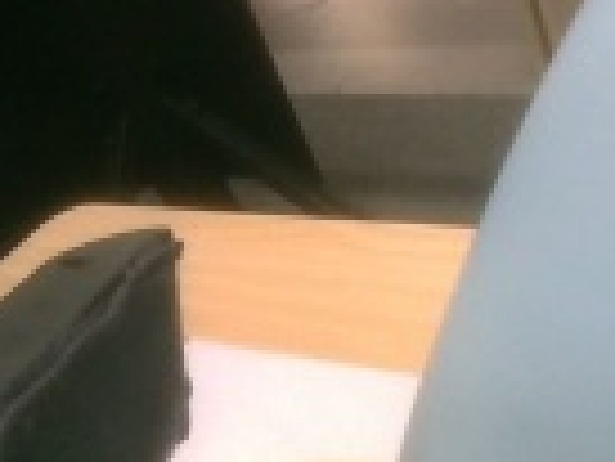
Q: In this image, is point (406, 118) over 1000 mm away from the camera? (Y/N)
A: Y
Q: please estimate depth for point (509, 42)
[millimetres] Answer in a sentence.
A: In camera coordinates, point (509, 42) has a depth of 1988 mm.
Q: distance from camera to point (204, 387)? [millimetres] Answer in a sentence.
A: In camera coordinates, point (204, 387) has a depth of 375 mm.
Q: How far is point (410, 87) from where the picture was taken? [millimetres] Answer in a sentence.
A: Point (410, 87) sits 2001 mm from the camera.
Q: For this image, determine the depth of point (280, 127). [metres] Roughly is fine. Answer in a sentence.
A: In camera coordinates, point (280, 127) has a depth of 1.48 m.
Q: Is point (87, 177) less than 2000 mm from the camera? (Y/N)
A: Y
